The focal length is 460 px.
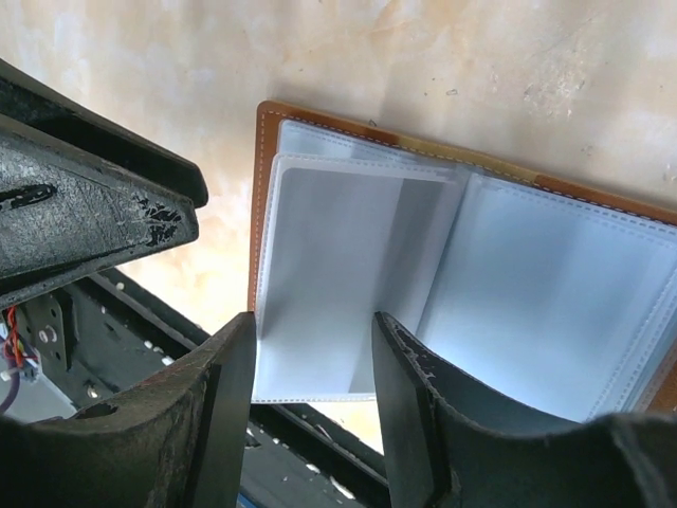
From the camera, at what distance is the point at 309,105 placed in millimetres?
167

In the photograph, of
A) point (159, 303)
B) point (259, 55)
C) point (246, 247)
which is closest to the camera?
point (259, 55)

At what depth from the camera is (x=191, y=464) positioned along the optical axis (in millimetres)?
72

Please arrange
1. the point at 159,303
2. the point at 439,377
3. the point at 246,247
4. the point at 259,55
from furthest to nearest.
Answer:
the point at 159,303 > the point at 246,247 > the point at 259,55 > the point at 439,377

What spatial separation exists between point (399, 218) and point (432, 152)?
2.5 centimetres

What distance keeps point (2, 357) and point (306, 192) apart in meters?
0.429

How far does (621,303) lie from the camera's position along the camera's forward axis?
4.75 inches

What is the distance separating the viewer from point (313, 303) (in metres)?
0.143

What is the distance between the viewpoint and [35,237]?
0.111 metres

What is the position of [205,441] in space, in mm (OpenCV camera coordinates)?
(-24, 33, 80)

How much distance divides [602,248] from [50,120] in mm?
154

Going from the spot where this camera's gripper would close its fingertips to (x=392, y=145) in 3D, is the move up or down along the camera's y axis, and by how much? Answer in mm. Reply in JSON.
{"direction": "up", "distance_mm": 57}

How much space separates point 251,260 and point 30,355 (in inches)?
11.21

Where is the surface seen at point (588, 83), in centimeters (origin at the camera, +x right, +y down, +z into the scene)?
(6.5, -4.5, 12.0)

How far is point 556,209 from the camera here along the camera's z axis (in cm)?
12.4

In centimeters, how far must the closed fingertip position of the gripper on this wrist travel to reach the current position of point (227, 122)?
9.4

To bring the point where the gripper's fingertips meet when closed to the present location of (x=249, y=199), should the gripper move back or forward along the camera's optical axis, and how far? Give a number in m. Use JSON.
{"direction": "forward", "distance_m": 0.048}

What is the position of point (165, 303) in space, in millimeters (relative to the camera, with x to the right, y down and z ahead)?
(-101, 29, 263)

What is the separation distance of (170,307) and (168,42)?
0.465ft

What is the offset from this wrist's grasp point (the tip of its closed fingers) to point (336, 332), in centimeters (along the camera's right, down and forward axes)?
(0.7, 0.4, 0.2)

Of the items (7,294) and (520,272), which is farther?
(520,272)

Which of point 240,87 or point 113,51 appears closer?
point 240,87

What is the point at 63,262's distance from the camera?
0.380 ft

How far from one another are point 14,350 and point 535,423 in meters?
0.407

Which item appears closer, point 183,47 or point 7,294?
point 7,294

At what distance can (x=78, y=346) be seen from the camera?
32.8 cm

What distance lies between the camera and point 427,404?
7.9 centimetres
